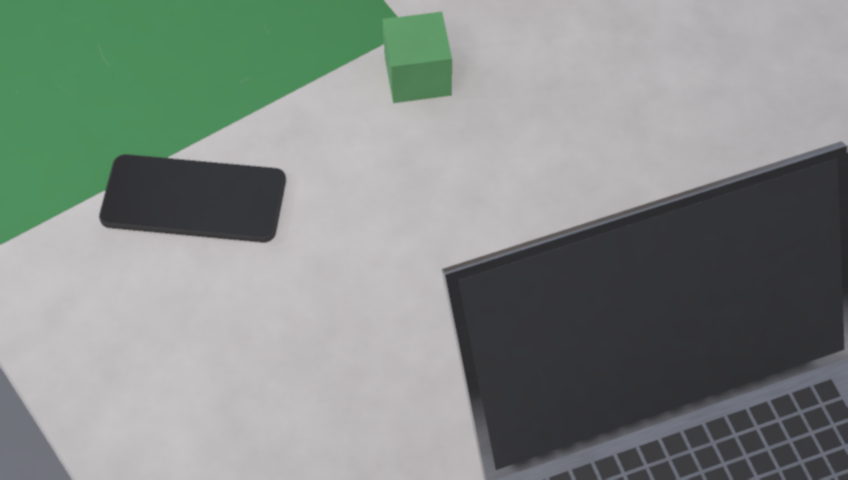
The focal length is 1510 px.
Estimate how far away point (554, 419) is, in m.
1.15
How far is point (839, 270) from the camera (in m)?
1.17
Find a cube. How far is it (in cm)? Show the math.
Position in the image: (417, 57)
Opposite edges: (412, 15), (423, 99)
Apparent span = √((423 - 412)² + (99 - 15)²) = 85 px
Real span ≈ 7.6 cm
Depth = focal length × real span / apparent span = 1510 × 7.6 / 85 = 135.0 cm
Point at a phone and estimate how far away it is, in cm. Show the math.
Position in the image: (193, 198)
Opposite edges: (106, 189), (281, 206)
Apparent span = √((281 - 106)² + (206 - 189)²) = 176 px
Real span ≈ 15.5 cm
Depth = focal length × real span / apparent span = 1510 × 15.5 / 176 = 133.0 cm
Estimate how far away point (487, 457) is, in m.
1.15
